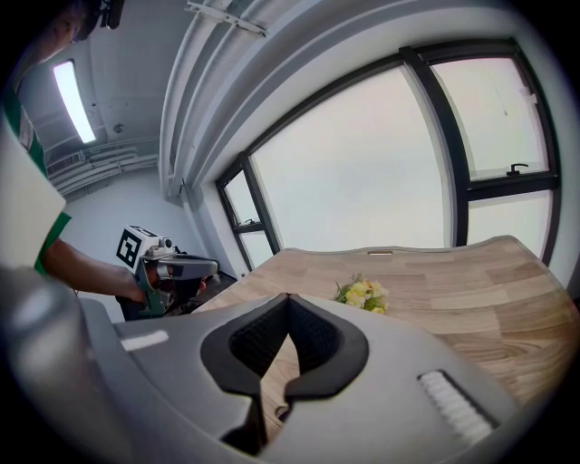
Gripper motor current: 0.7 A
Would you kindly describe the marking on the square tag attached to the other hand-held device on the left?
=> It has a black-and-white blocky pattern, like a fiducial marker.
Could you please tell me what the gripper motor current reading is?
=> The gripper motor current reading is 0.7 A.
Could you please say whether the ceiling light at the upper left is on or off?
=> Switched on
What depth does the camera see the flowers seen at <363, 294> at? Report lengths in centimeters.
=> approximately 32cm
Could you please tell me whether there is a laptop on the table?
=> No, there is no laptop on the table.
